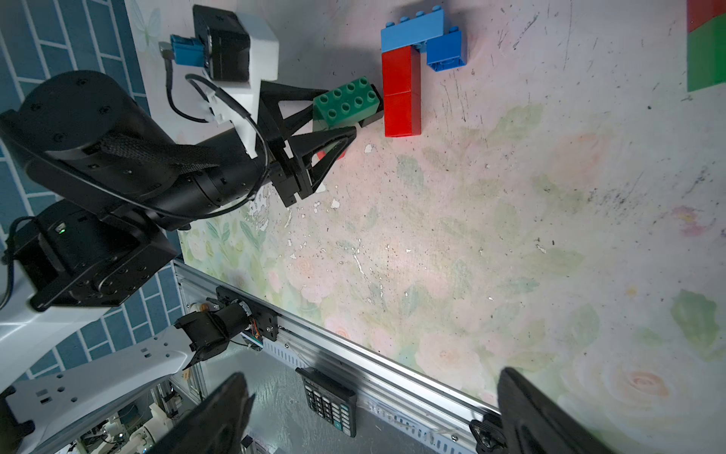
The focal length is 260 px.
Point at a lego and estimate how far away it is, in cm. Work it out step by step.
Pixel: (447, 46)
Edges: (427, 53), (466, 44)
Size in pixels = sqrt((466 - 427)^2 + (53 - 44)^2) = 40 px
Actual size: about 3.5 cm
Depth = focal length * actual size / size in pixels = 260 * 3.5 / 40 = 22.8 cm
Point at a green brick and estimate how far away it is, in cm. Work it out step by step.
Pixel: (349, 103)
Edges: (313, 120), (374, 93)
Size in pixels = sqrt((374 - 313)^2 + (120 - 93)^2) = 67 px
Actual size: about 7.2 cm
Depth = focal length * actual size / size in pixels = 260 * 7.2 / 67 = 27.9 cm
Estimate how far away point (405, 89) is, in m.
0.27
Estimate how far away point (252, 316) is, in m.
0.58
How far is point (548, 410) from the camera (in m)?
0.07
